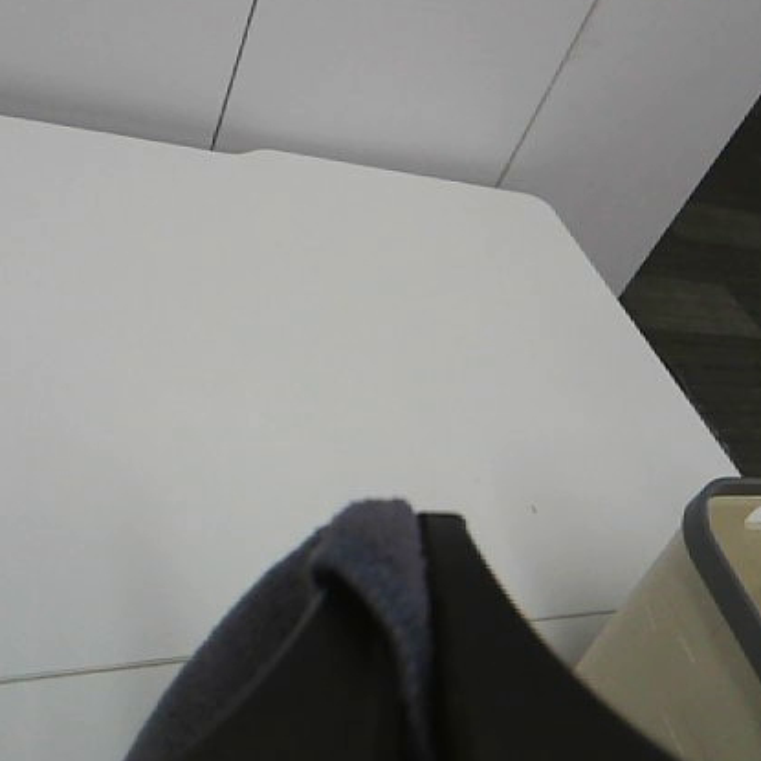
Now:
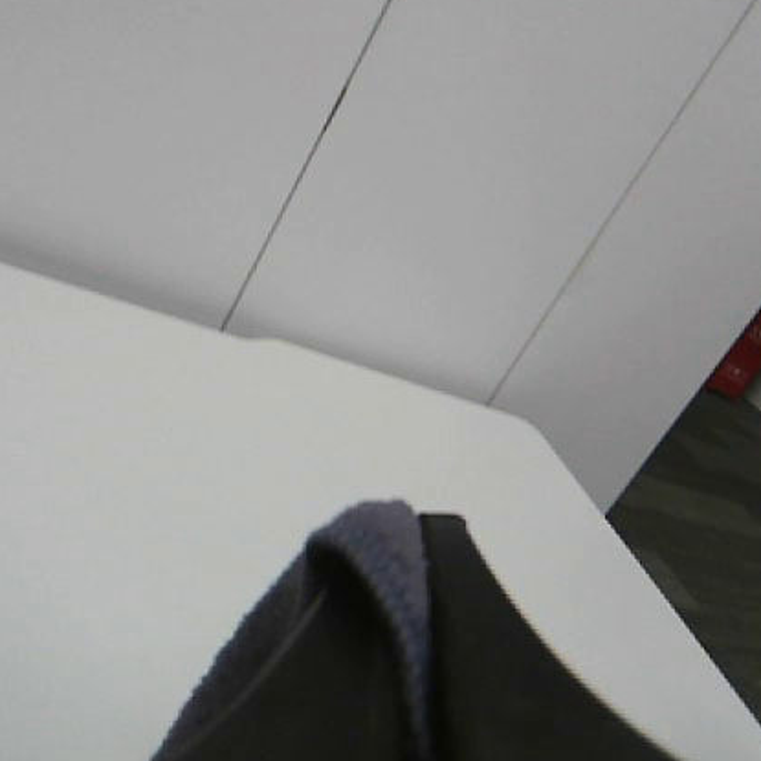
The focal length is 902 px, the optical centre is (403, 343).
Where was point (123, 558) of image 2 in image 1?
[114, 394]
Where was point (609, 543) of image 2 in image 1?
[610, 315]
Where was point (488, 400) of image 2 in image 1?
[499, 179]
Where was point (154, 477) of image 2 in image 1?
[142, 314]
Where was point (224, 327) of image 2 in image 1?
[213, 144]
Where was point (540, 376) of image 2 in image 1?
[550, 148]
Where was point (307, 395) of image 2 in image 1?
[299, 205]
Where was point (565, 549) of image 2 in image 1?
[560, 327]
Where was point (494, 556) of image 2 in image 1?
[482, 345]
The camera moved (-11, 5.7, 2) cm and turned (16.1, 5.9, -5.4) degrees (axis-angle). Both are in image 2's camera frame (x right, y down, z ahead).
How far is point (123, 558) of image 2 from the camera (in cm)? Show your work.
Match in image 1: (114, 394)
Lens distortion: small
Corrected for the turn = (114, 394) rotated by (-16.1, -5.9, 5.4) degrees = (-29, 631)
Parallax in x = -29 − 123 = -152 px
Pixels from centre = -29 − 403 = -432 px
Depth = (focal length × move right − pixels from centre × move ahead) / parallax = (902 × (-11) − (-432) × 2) / (-152) = (-9922 − (-864)) / (-152) = -9058 / (-152) = 59.6 cm
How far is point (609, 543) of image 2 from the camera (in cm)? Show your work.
Match in image 1: (610, 315)
Lens distortion: small
Corrected for the turn = (610, 315) rotated by (-16.1, -5.9, 5.4) degrees = (509, 587)
Parallax in x = 509 − 609 = -100 px
Pixels from centre = 509 − 403 = 106 px
Depth = (focal length × move right − pixels from centre × move ahead) / parallax = (902 × (-11) − 106 × 2) / (-100) = (-9922 − 212) / (-100) = -10134 / (-100) = 101.3 cm
